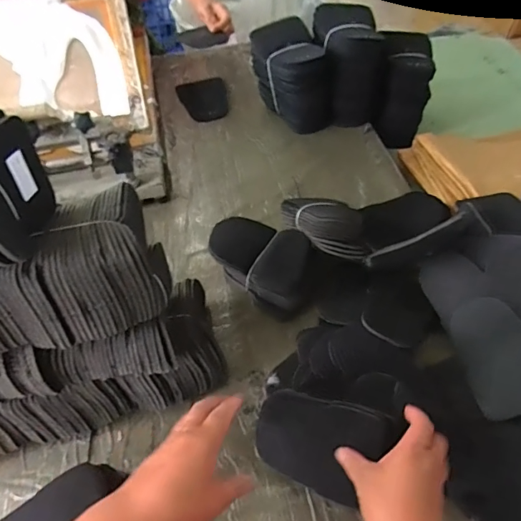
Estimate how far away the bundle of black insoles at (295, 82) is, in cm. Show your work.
Edges: (281, 19), (310, 133)
Real size ≈ 23.0 cm
Size in the image = sqrt((310 - 281)^2 + (133 - 19)^2) = 118 px
Focal length ≈ 440 px
Depth = focal length * real size / size in the image = 440 * 23.0 / 118 = 85.8 cm
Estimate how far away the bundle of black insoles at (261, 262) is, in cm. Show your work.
Edges: (222, 219), (309, 304)
Real size ≈ 17.4 cm
Size in the image = sqrt((309 - 222)^2 + (304 - 219)^2) = 122 px
Depth = focal length * real size / size in the image = 440 * 17.4 / 122 = 62.8 cm
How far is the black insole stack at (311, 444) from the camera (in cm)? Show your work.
Edges: (260, 407), (392, 448)
Real size ≈ 15.0 cm
Size in the image = sqrt((392 - 260)^2 + (448 - 407)^2) = 138 px
Depth = focal length * real size / size in the image = 440 * 15.0 / 138 = 47.8 cm
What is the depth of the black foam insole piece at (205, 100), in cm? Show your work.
Edges: (179, 101), (227, 91)
Real size ≈ 10.7 cm
Size in the image = sqrt((227 - 179)^2 + (101 - 91)^2) = 49 px
Depth = focal length * real size / size in the image = 440 * 10.7 / 49 = 96.1 cm
